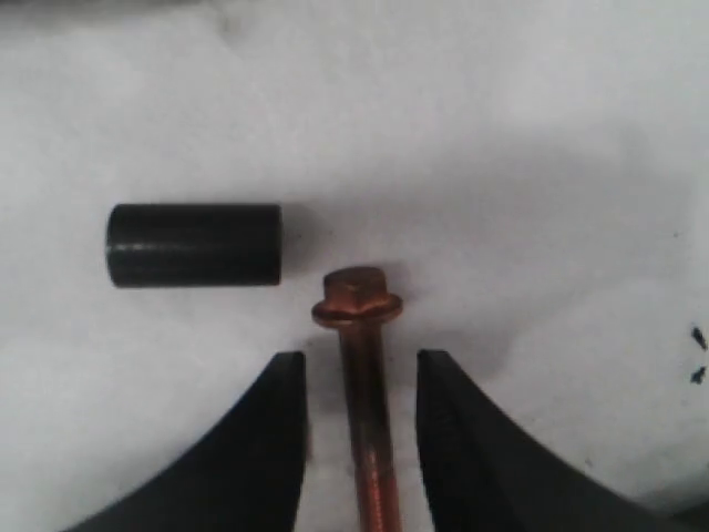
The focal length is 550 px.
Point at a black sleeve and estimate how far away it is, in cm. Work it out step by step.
Pixel: (194, 245)
Opposite edges: (105, 246), (281, 246)
Size in the image = 281 - 105 = 176 px
Real size: about 3.8 cm
Distance from the camera = focal length * real size / size in the image = 550 * 3.8 / 176 = 11.9 cm
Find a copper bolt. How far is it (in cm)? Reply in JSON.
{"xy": [360, 388], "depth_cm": 13.2}
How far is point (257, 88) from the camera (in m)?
0.135
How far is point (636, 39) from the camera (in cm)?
14.2
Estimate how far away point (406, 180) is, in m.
0.141
